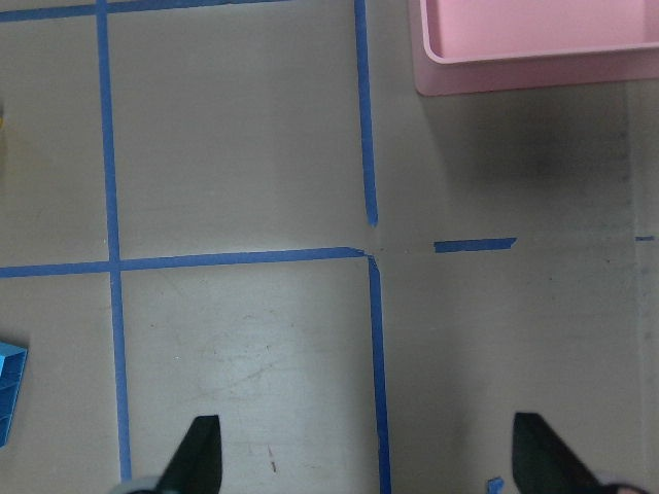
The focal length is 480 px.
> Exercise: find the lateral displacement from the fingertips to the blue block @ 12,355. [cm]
30.8 centimetres left
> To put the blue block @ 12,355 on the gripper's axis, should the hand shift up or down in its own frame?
down
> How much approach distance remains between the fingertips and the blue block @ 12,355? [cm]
about 26.8 centimetres
